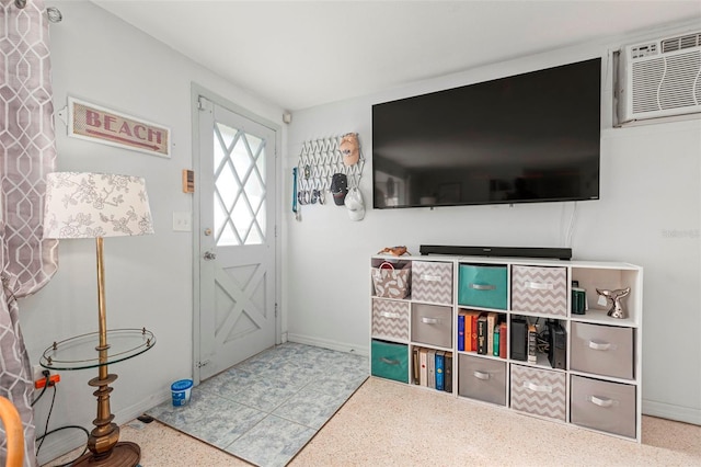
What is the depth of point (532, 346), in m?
1.896
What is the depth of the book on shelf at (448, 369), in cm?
213.1
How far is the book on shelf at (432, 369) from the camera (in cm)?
218.9
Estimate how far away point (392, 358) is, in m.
2.309
